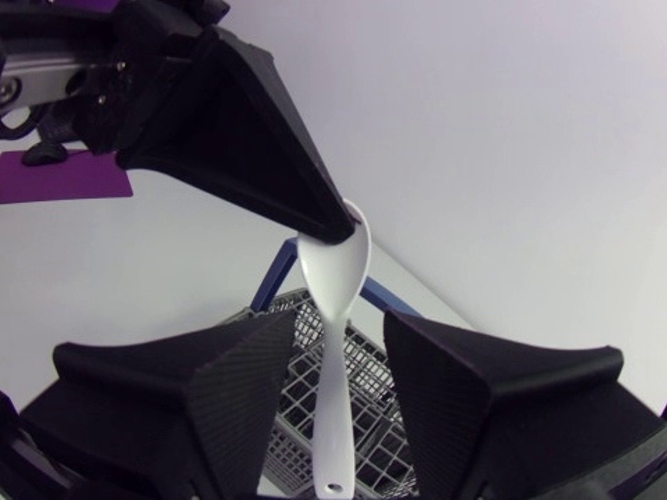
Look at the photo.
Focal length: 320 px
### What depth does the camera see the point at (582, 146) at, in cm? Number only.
47.9

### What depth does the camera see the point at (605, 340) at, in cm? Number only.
48.1

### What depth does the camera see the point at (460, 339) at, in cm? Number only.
8.3

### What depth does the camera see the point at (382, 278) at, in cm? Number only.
70.1

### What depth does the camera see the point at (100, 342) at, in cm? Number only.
28.8

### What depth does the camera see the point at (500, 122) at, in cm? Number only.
59.3

